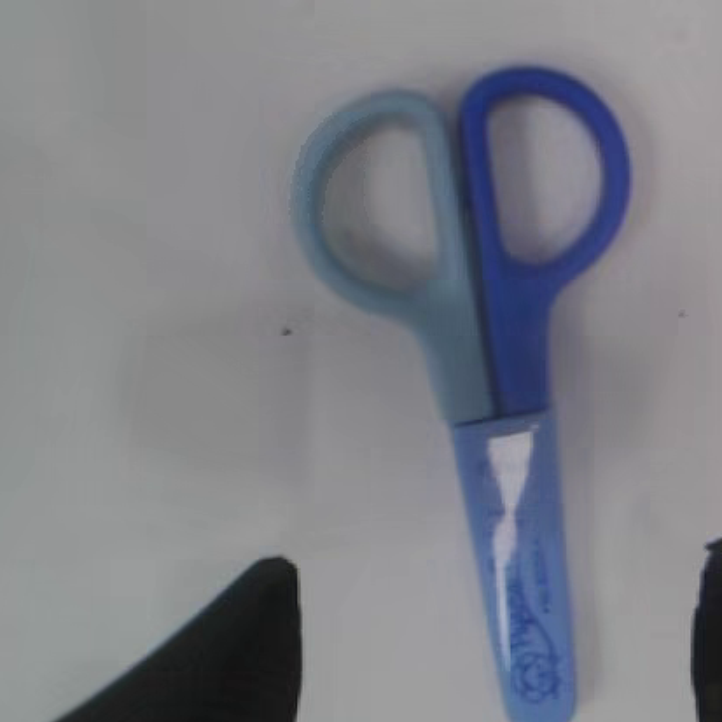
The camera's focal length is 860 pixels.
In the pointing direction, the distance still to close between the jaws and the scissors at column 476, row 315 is 4 cm.
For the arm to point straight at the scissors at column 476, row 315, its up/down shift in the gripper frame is 3 cm up.
